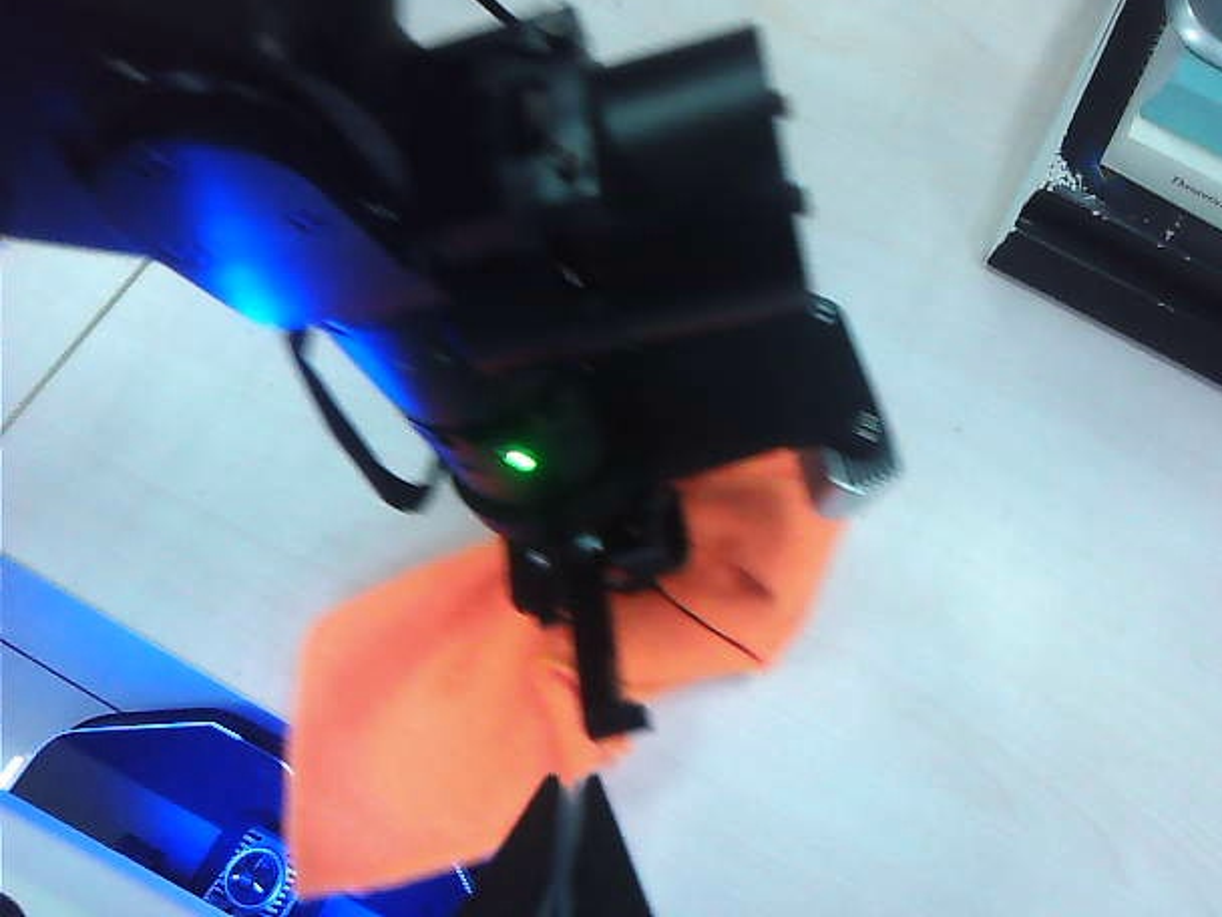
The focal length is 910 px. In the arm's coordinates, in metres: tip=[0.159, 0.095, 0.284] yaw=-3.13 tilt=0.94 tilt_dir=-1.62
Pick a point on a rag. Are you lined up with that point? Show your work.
Rag: pixel (425, 724)
Spot straight below the gripper: (572, 800)
Gap right in the image ≈ -0.057 m
Gap up in the image ≈ 0.025 m
Image right, in the arm's axes = (cos(yaw), sin(yaw)) = (cos(-3.13), sin(-3.13)) = (-1.000, -0.012)
Image up, in the arm's axes = (-sin(yaw), cos(yaw)) = (0.012, -1.000)
Move = gap right · image right + gap up · image up = -0.057 · (-1.000, -0.012) + 0.025 · (0.012, -1.000) = (0.057, -0.024) m
Target = tip + move = (0.159, 0.095) + (0.057, -0.024) = (0.216, 0.071) m
Length of the move = √(0.057² + (-0.024)²) = 0.062 m
Lined up (within 0.02 m)? 0.062 ≥ 0.02, so no
